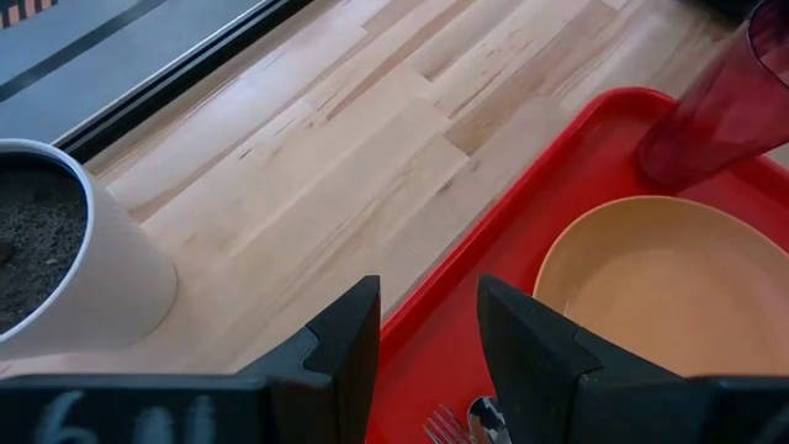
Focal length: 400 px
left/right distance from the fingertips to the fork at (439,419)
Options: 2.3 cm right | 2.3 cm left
2.3 cm right
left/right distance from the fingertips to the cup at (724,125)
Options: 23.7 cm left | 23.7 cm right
23.7 cm right
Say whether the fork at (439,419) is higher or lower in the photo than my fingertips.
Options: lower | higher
lower
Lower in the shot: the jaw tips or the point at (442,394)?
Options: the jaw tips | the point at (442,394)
the point at (442,394)
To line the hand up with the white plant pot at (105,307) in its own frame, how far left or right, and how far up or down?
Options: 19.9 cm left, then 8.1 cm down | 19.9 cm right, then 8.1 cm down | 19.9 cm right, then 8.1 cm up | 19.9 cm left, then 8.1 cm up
19.9 cm left, then 8.1 cm down
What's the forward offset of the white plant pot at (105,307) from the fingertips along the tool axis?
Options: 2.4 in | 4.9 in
4.9 in
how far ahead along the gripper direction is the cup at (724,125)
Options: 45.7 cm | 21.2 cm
21.2 cm
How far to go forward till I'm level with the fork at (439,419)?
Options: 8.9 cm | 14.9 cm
14.9 cm
